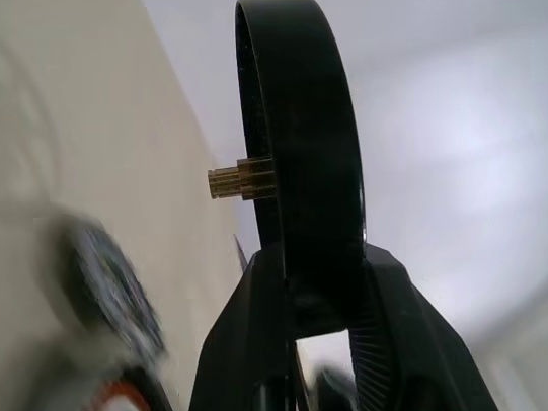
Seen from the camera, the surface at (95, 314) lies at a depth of 8.6 inches.
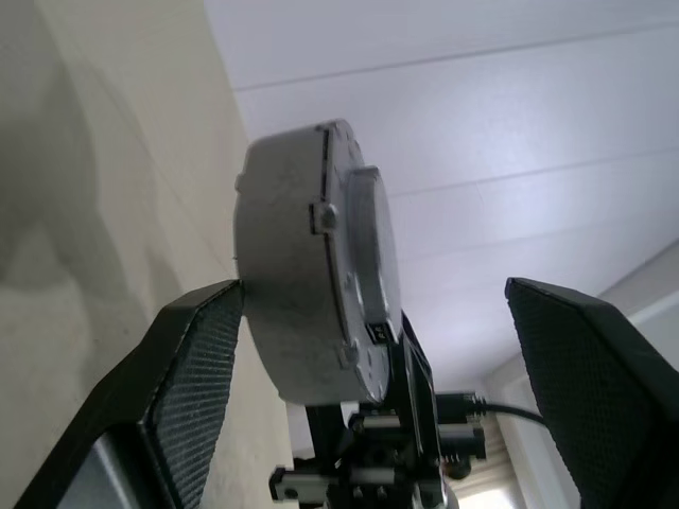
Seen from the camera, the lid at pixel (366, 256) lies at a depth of 4.1 inches.
